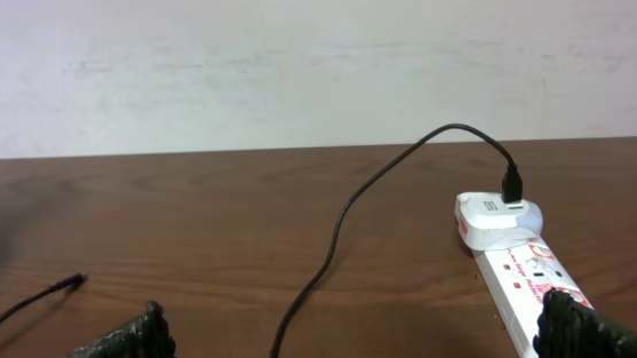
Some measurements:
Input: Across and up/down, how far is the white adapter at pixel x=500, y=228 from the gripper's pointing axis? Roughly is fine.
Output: right: 0.13 metres and down: 0.08 metres
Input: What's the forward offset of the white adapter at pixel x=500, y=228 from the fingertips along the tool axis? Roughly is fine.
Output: approx. 0.21 metres
